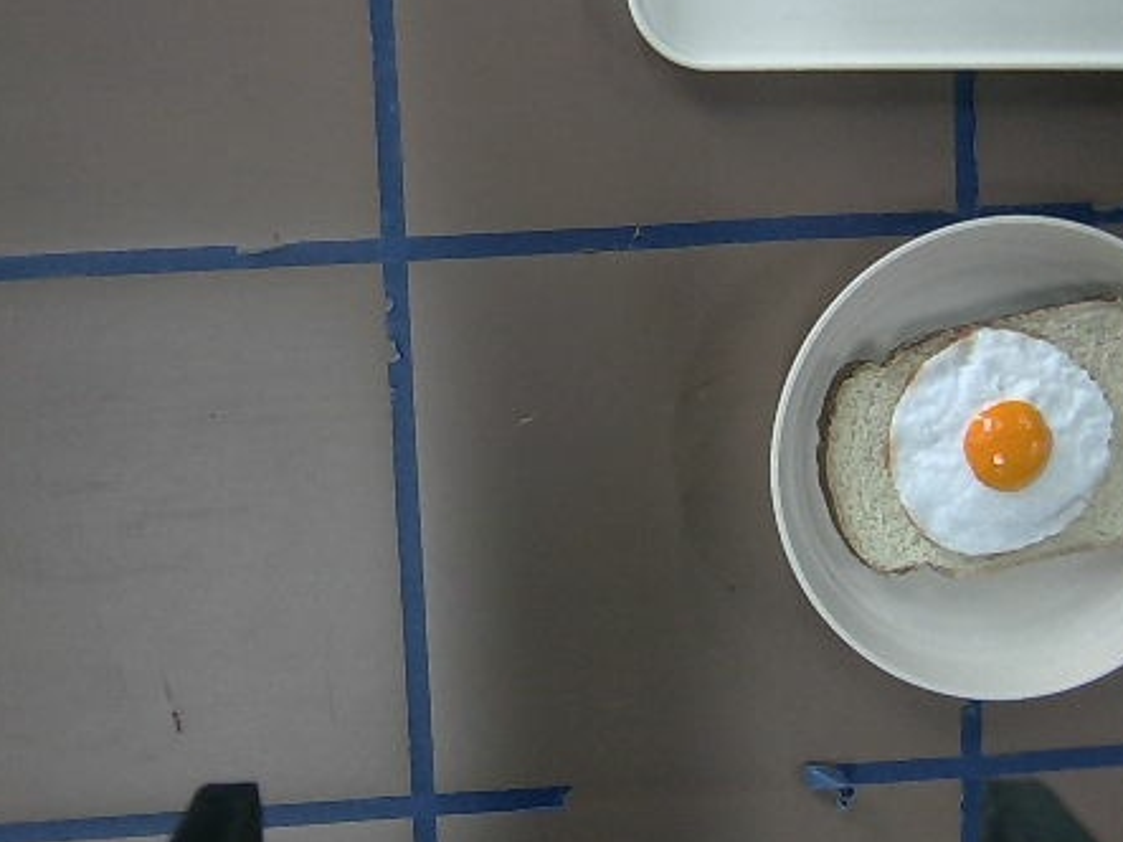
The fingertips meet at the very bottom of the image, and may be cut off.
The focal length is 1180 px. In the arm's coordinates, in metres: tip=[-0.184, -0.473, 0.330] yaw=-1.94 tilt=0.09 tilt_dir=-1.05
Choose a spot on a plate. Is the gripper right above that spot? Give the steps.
Plate: at (817, 538)
Spot straight below the gripper: (512, 489)
Gap right in the picture ≈ 0.125 m
Gap up in the picture ≈ -0.021 m
Picture right, in the arm's axes = (cos(yaw), sin(yaw)) = (cos(-1.94), sin(-1.94)) = (-0.361, -0.933)
Picture up, in the arm's axes = (-sin(yaw), cos(yaw)) = (0.933, -0.361)
Move = gap right × picture right + gap up × picture up = 0.125 × (-0.361, -0.933) + (-0.021) × (0.933, -0.361) = (-0.065, -0.109) m
New position = tip + move = (-0.184, -0.473) + (-0.065, -0.109) = (-0.249, -0.582) m
Length of the move = √((-0.065)² + (-0.109)²) = 0.127 m
Lined up (within 0.02 m)? 0.127 ≥ 0.02, so no
